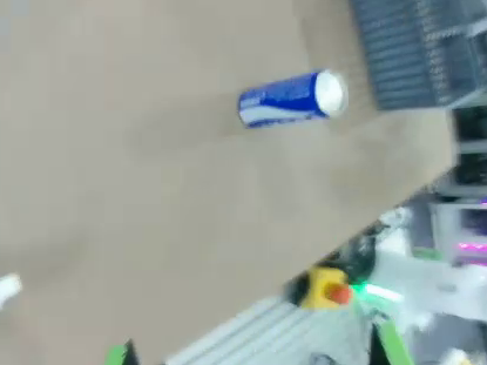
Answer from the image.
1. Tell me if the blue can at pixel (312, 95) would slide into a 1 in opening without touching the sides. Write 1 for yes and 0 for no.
0
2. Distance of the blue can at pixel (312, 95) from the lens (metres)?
About 0.419 m.
